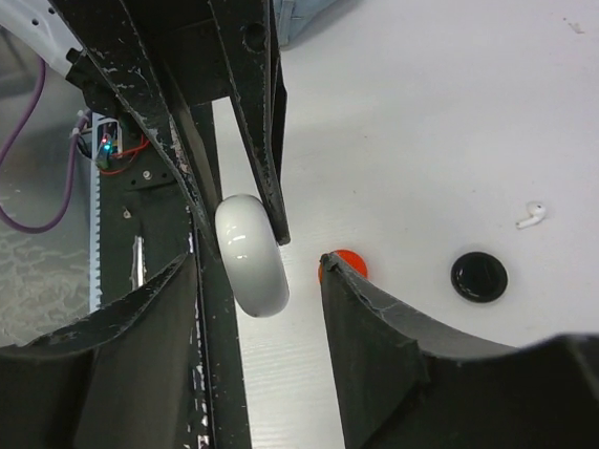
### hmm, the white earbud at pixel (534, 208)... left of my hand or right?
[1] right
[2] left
[1] right

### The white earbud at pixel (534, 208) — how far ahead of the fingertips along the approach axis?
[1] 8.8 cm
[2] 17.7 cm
[2] 17.7 cm

